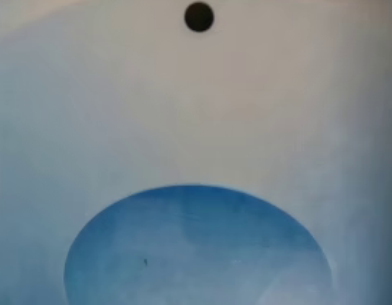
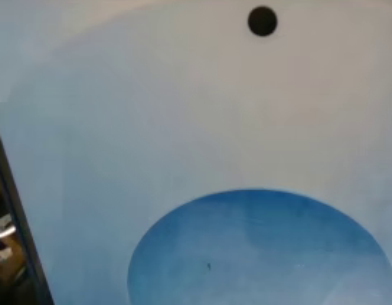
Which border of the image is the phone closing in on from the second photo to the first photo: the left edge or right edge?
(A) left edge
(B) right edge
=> A
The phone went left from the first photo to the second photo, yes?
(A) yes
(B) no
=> B
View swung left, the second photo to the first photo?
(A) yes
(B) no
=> B
